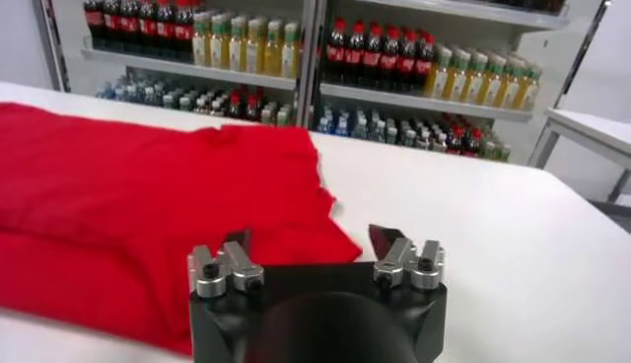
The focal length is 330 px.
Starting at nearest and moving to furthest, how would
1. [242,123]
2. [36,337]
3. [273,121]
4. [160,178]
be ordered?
[36,337] < [160,178] < [242,123] < [273,121]

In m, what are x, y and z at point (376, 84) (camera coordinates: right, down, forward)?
(0.234, -0.413, 1.339)

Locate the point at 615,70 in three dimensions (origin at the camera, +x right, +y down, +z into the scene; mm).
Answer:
(1617, -625, 1770)

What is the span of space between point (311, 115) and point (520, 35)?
1066 mm

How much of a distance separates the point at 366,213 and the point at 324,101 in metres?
1.25

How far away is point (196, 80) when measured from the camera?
1596mm

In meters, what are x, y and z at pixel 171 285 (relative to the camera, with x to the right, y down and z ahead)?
(-0.115, 0.078, 0.253)

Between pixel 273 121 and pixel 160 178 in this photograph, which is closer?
pixel 160 178

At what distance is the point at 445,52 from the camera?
1273mm

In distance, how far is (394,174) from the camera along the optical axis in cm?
48.7

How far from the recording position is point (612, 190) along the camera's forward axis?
2.08 metres

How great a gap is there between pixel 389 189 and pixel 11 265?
0.39 meters

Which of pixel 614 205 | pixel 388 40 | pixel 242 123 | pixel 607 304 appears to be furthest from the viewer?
pixel 614 205

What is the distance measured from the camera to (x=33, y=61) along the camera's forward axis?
76.85 inches

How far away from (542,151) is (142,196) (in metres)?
1.34

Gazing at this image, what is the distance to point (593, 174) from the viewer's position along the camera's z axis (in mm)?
2043

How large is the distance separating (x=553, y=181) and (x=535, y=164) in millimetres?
818

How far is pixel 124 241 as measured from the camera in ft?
0.95

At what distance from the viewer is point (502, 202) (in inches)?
17.88

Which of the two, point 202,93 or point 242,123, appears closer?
point 242,123

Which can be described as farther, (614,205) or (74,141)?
(614,205)

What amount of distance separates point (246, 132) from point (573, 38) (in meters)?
1.33

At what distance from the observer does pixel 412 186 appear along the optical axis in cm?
45.9
